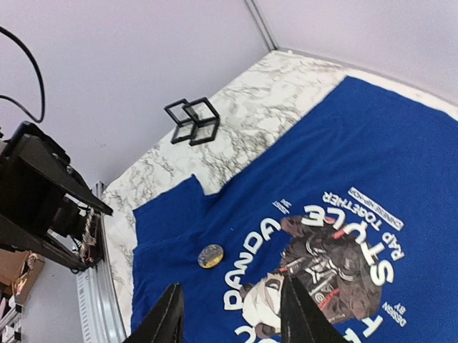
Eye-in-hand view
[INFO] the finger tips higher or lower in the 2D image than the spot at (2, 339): Higher
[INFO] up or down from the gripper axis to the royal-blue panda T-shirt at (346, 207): Down
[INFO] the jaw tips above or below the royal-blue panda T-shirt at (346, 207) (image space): Below
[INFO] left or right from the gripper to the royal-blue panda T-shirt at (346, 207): Right
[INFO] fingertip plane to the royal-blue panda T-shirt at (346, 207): 0.194 m
